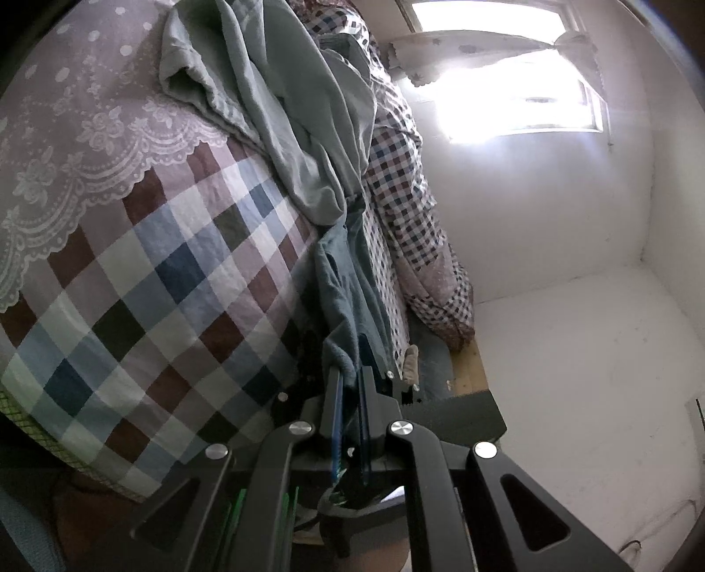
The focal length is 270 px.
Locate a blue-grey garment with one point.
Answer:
(348, 299)

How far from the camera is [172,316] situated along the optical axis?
13.0 centimetres

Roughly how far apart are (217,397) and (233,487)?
0.108m

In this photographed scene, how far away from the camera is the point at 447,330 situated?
1380 millimetres

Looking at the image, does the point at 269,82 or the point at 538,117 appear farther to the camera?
the point at 538,117

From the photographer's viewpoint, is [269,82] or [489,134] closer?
[269,82]

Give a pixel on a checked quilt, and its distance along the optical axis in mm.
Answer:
(410, 211), 945 mm

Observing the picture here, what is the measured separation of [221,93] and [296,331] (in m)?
0.205

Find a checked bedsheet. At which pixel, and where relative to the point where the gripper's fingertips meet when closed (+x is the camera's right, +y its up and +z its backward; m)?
(154,286), offset (-0.102, 0.045, 0.011)

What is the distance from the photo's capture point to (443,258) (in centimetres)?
116.4

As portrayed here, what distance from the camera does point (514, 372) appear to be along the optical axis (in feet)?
4.422

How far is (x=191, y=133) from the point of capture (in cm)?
12.4

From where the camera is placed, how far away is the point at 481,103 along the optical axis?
1062 mm

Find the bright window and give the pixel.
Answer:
(507, 101)

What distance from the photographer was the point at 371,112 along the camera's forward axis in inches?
14.11

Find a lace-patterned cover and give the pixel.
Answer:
(66,132)

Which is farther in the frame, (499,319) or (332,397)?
(499,319)

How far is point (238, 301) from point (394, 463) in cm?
13.9

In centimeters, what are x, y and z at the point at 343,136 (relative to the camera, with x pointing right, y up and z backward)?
(-0.5, 24.3, -33.7)

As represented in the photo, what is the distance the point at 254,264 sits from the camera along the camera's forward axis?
184 millimetres

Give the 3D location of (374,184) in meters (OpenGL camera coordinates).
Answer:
(0.098, 0.418, -0.870)
